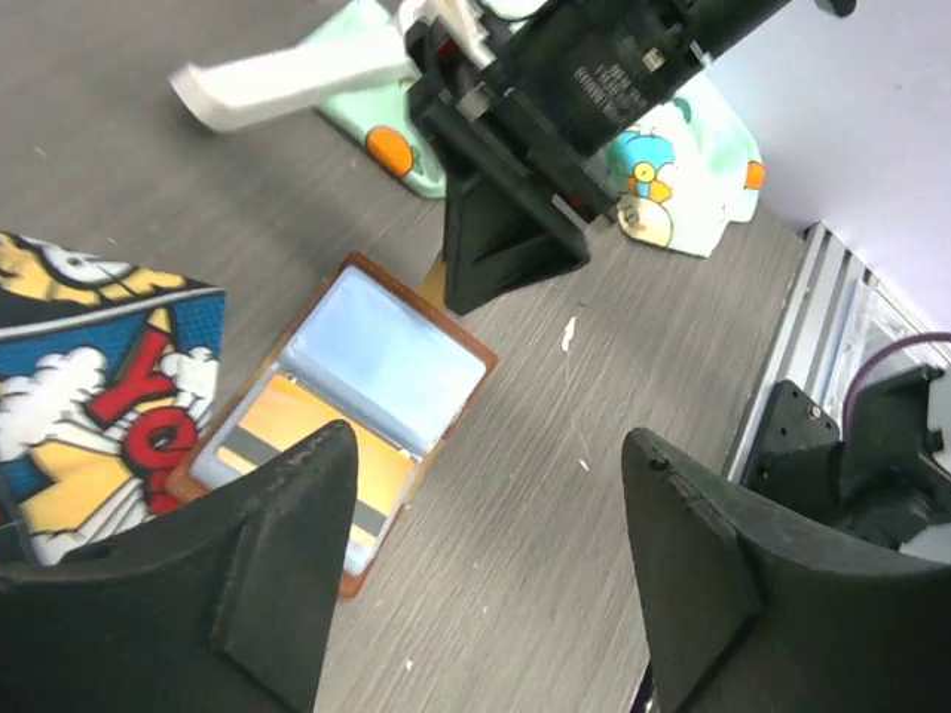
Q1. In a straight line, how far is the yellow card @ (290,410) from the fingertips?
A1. approx. 7.7 inches

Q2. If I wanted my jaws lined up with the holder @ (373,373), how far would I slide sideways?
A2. left by 2.5 inches

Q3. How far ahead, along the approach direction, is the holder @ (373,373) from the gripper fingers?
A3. approx. 5.2 inches

